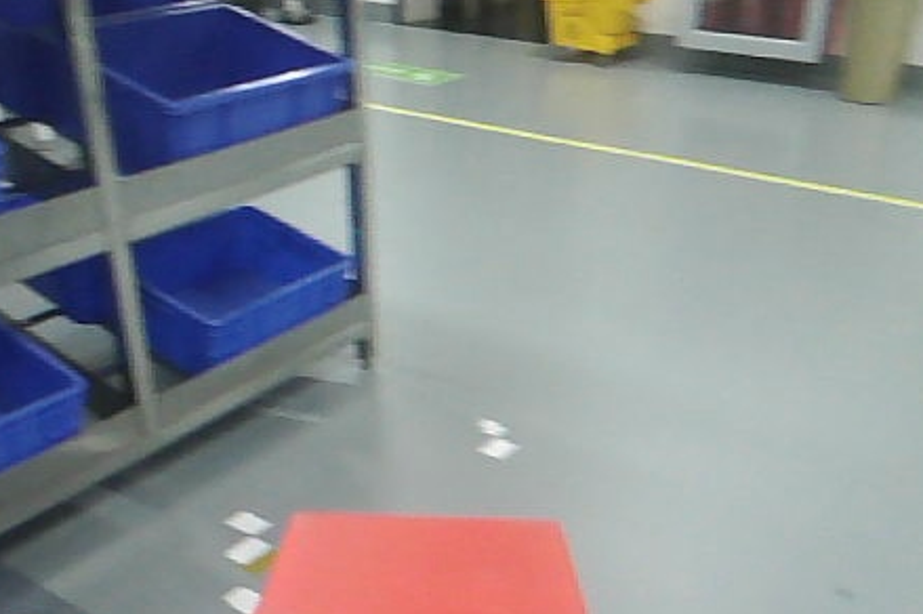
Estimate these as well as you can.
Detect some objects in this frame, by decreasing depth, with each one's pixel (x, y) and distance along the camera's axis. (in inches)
blue plastic bin: [221, 287], 85.7 in
blue plastic bin: [204, 78], 79.7 in

